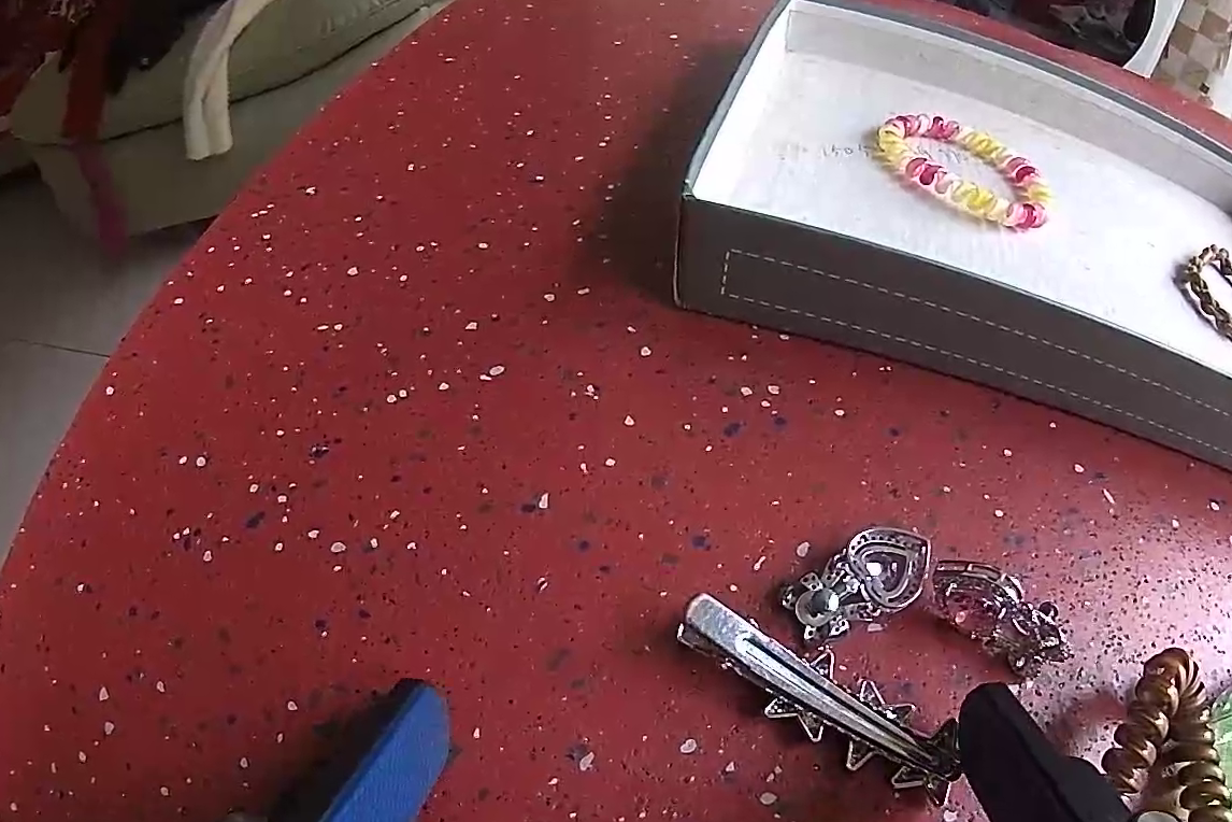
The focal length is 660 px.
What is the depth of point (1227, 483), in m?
0.16
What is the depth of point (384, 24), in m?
0.62
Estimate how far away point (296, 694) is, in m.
0.12
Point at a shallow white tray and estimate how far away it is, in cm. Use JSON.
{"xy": [1073, 311], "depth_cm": 13.2}
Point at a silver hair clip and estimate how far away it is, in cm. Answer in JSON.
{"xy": [876, 579], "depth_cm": 12.8}
